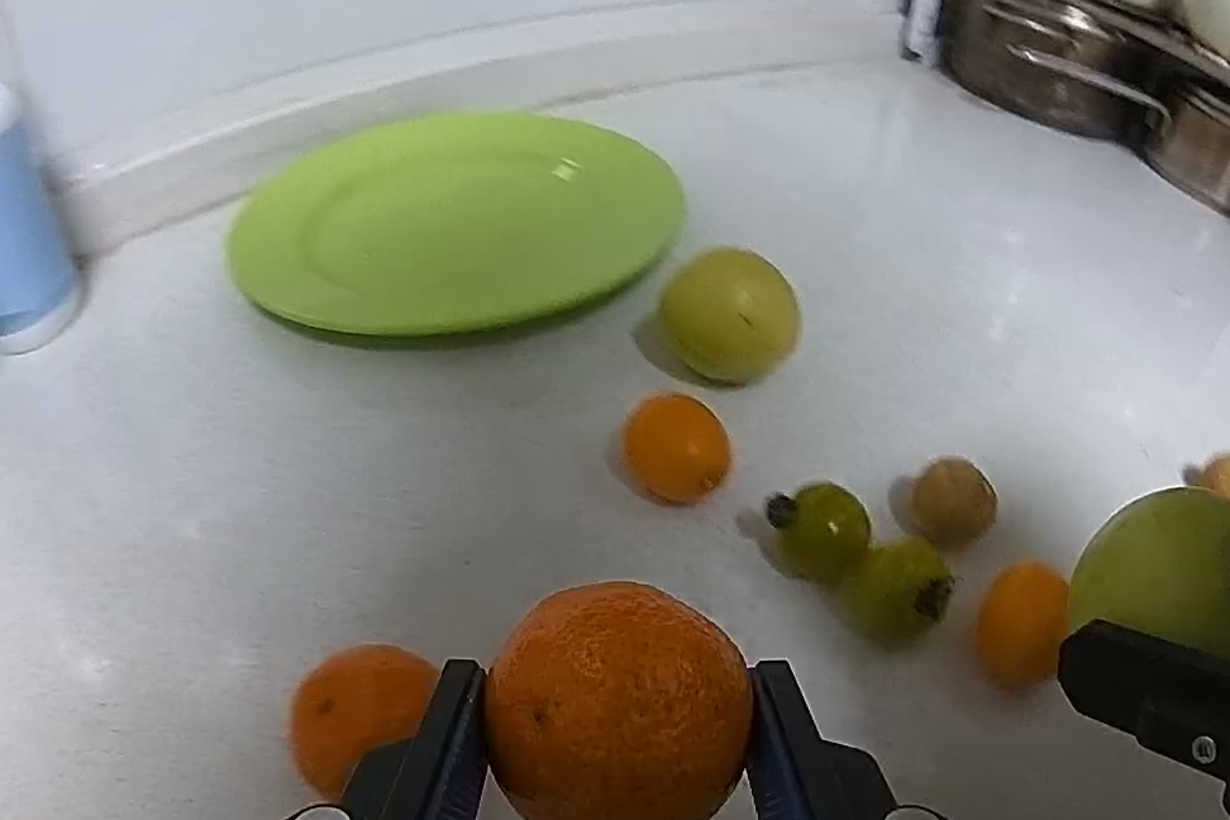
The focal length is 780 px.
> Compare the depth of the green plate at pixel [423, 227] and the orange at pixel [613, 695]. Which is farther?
green plate
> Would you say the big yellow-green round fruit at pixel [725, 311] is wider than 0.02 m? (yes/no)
yes
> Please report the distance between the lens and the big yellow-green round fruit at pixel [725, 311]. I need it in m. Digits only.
0.26
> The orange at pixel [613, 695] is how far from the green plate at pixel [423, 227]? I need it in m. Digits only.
0.32
